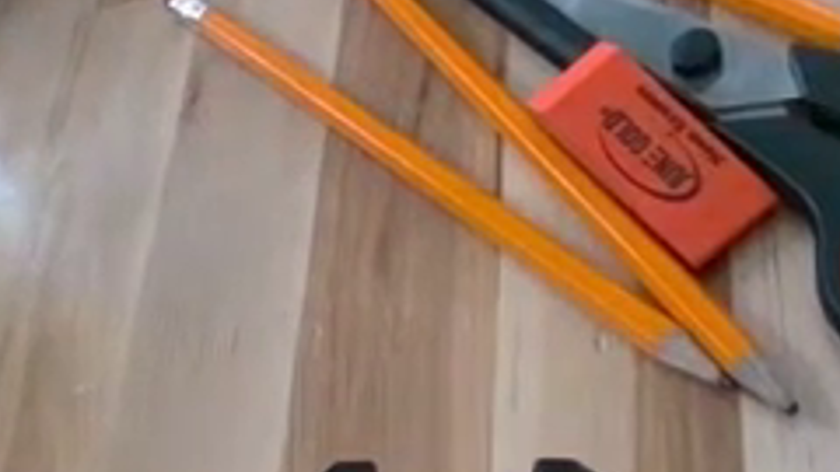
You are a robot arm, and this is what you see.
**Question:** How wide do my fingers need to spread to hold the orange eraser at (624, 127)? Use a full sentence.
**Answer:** The orange eraser at (624, 127) is approximately 2.0 centimeters in width.

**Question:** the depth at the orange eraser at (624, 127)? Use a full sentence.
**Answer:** The orange eraser at (624, 127) lies at roughly 21.5 centimeters from the camera.

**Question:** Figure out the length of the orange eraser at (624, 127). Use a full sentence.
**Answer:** Taking its longest dimension, the orange eraser at (624, 127) measures about 4.7 centimeters.

